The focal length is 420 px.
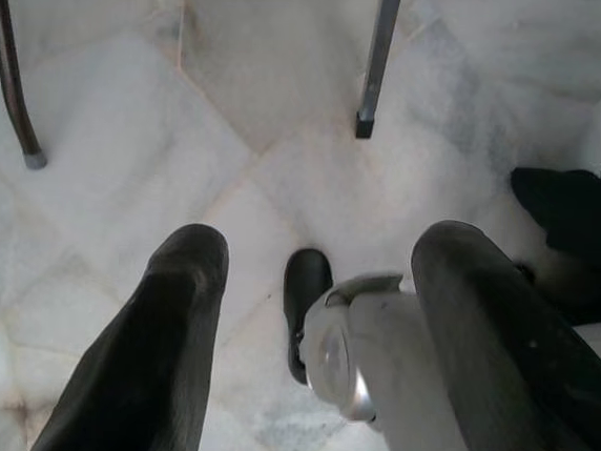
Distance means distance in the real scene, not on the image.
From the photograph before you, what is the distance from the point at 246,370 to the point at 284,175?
29.2 centimetres

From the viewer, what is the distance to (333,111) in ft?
2.022

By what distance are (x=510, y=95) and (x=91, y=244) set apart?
2.150 feet

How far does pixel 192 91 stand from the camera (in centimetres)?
59.9

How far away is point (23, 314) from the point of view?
0.598 meters

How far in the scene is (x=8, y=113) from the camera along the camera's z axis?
1.669 feet

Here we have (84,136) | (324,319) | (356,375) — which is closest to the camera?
(356,375)

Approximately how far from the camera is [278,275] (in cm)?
61.9

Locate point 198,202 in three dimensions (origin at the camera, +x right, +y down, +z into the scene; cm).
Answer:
(-14.8, -3.3, 60.7)

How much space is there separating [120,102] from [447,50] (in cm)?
48.1

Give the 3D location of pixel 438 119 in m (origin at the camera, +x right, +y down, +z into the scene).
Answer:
(0.204, -0.156, 0.632)

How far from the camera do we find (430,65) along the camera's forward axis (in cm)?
62.8

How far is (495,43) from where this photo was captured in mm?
636

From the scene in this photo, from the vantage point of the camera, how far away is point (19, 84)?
1.643ft

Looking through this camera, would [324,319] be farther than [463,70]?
No

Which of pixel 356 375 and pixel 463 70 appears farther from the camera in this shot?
pixel 463 70

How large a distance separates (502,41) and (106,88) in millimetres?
583

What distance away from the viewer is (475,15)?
0.632 m

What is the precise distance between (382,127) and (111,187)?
40.2cm

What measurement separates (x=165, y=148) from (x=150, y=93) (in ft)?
0.266

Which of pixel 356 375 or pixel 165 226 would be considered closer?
pixel 356 375

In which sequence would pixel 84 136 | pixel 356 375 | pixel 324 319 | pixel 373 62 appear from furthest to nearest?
pixel 84 136 > pixel 373 62 > pixel 324 319 > pixel 356 375

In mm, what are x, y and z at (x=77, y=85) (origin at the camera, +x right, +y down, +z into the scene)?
(-316, -197, 586)
